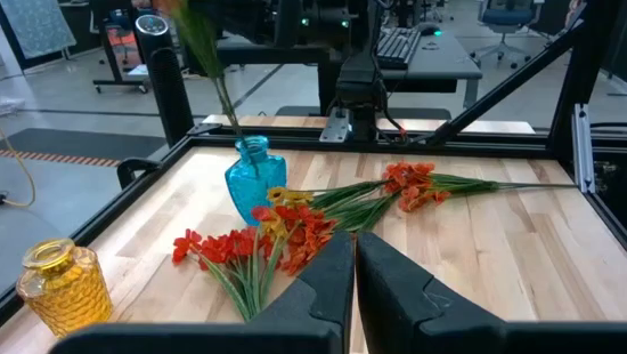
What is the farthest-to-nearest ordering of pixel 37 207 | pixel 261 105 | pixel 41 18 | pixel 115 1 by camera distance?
1. pixel 41 18
2. pixel 115 1
3. pixel 261 105
4. pixel 37 207

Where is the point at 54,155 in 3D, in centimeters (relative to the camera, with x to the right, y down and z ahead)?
(-197.9, -16.1, 283.0)

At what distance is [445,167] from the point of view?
662 mm

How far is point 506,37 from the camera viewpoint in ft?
14.973

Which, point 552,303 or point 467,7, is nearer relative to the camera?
point 552,303

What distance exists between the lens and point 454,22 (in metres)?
4.676

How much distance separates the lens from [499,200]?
0.567 metres

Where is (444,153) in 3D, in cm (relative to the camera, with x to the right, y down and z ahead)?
(24.9, -4.5, 69.9)

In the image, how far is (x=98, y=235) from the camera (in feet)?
1.805

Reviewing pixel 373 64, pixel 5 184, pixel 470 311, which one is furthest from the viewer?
pixel 5 184

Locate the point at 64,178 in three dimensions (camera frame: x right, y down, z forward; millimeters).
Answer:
(-1692, 12, 2518)

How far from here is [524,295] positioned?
1.339 feet

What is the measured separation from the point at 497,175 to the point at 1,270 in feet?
7.165

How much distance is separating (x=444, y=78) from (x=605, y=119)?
2650mm

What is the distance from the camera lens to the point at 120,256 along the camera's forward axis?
1.670ft

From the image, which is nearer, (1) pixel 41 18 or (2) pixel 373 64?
(2) pixel 373 64

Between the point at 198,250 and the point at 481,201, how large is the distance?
1.380ft

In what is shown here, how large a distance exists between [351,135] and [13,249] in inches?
80.36

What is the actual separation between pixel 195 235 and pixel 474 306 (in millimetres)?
439

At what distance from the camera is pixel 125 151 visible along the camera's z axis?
2.815m

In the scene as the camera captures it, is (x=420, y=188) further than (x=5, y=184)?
No

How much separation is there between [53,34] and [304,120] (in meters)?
5.650

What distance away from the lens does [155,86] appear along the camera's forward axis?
5.051 feet
